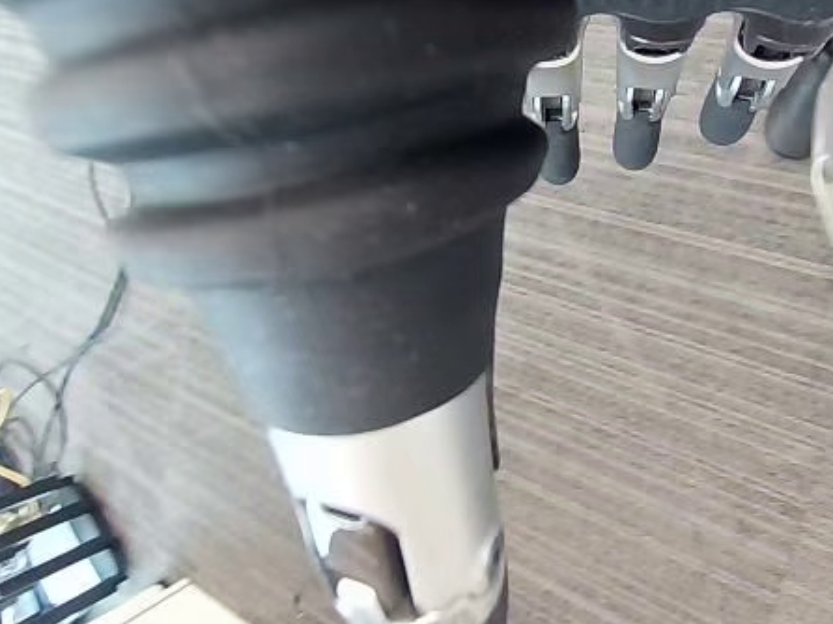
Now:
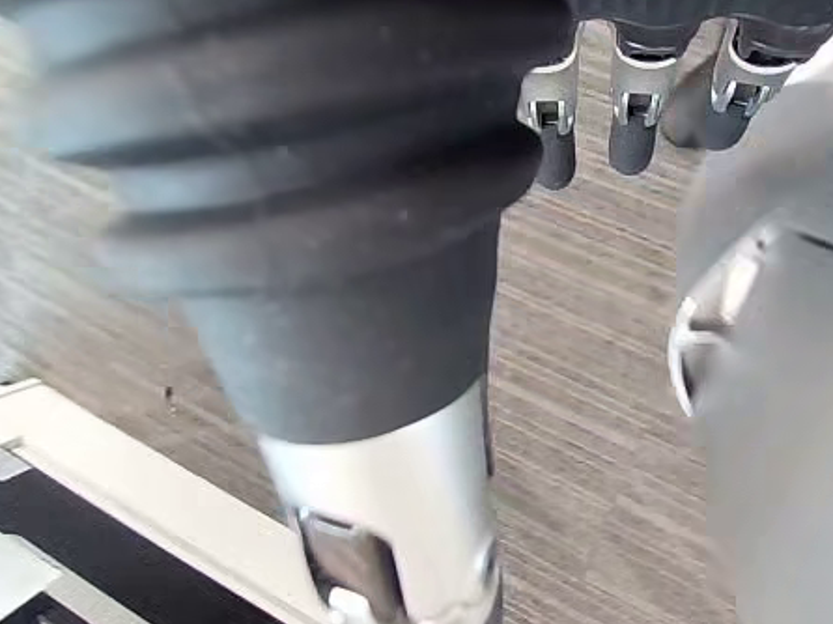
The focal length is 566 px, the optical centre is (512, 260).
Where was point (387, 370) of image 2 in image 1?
on the gripper
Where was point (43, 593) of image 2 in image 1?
out of view
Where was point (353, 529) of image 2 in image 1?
on the gripper
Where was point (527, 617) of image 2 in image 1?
out of view
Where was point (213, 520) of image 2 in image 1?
out of view
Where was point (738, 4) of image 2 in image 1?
on the gripper
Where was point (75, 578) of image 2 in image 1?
out of view
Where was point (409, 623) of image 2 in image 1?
on the gripper
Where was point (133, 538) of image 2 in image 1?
out of view
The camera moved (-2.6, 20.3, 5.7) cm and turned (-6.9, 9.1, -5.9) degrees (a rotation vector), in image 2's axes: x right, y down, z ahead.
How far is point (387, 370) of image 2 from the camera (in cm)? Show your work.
Same point in image 1: it moves with the camera, so can't triangulate
Depth by eye ~ 5.0 cm
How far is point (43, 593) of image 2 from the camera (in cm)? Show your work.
Same point in image 1: out of view, so can't triangulate
Depth by eye ~ 62.9 cm
